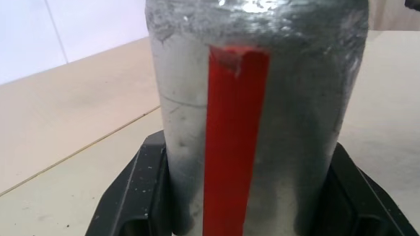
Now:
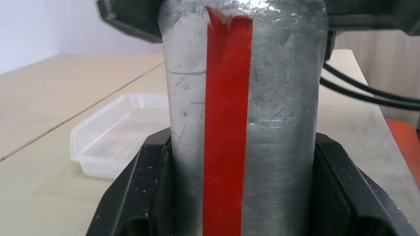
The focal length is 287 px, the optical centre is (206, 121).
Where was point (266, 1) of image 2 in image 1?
moved
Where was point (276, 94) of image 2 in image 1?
moved
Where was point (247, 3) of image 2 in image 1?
moved
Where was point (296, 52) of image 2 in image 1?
moved
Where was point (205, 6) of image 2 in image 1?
moved
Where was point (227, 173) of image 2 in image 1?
moved
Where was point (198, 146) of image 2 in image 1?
moved
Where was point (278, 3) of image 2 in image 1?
moved
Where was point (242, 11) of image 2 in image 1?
moved
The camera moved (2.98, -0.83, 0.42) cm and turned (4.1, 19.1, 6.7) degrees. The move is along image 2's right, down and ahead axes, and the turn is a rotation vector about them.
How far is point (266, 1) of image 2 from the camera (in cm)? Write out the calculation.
In image 1: it moved, so can't triangulate
Depth by eye ≈ 6.0 cm
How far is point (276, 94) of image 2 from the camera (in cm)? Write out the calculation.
In image 1: it moved, so can't triangulate
Depth by eye ≈ 6.3 cm
